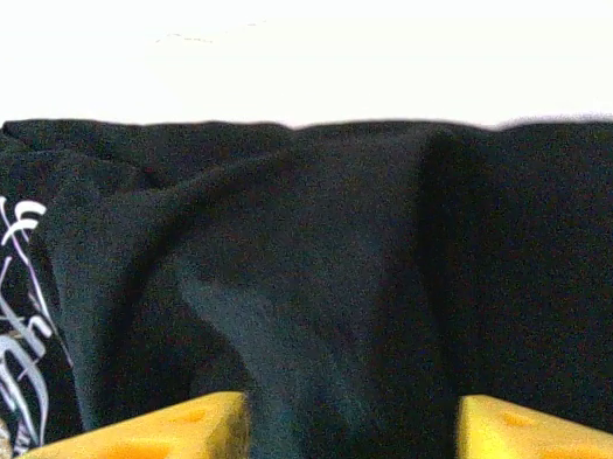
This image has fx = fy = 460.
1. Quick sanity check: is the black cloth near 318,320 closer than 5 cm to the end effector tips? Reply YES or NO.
YES
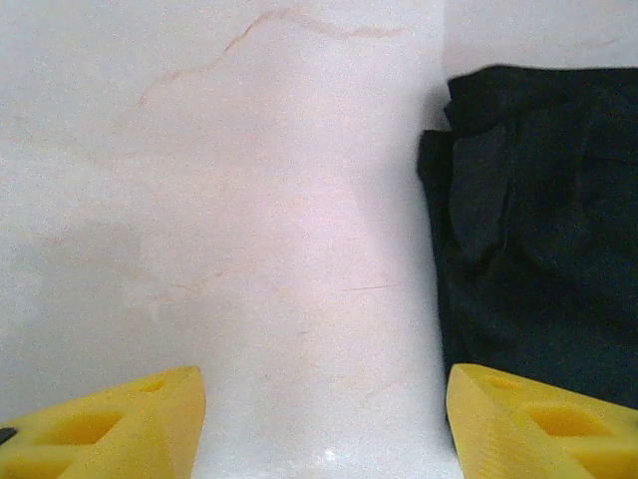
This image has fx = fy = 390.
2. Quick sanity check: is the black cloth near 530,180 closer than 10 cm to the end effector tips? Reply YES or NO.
NO
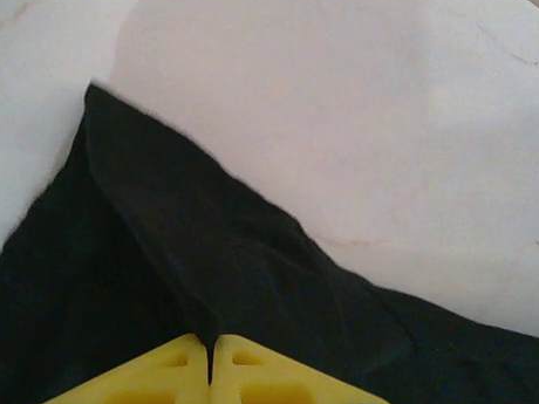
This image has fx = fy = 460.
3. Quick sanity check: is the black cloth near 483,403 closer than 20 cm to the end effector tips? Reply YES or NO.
NO
